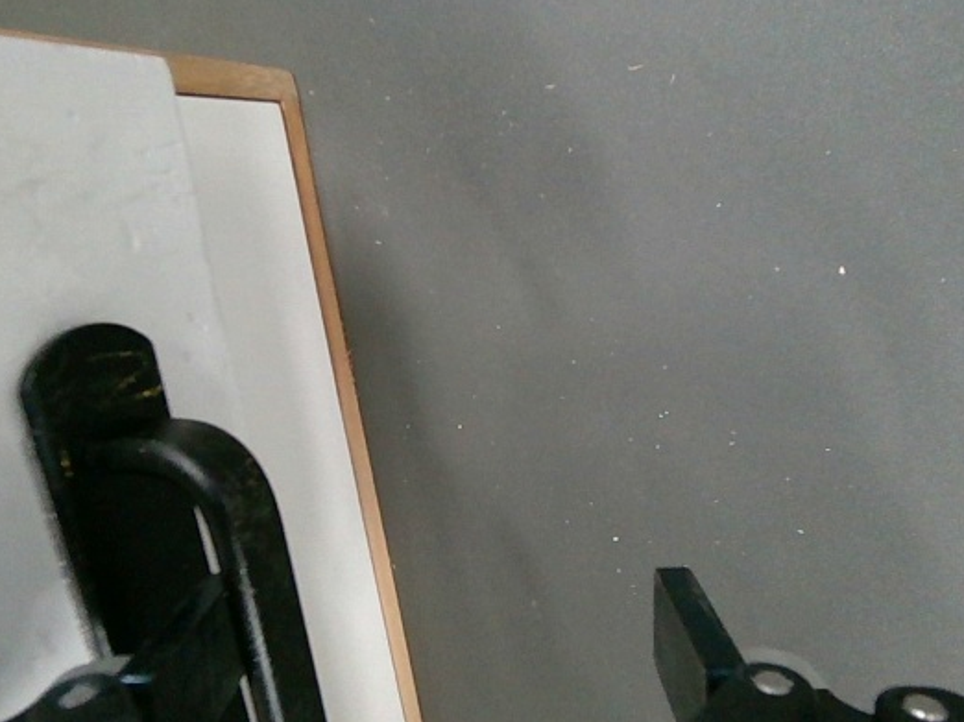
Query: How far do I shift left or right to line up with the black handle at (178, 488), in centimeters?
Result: left 5.1 centimeters
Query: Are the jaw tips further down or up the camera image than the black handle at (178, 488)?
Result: down
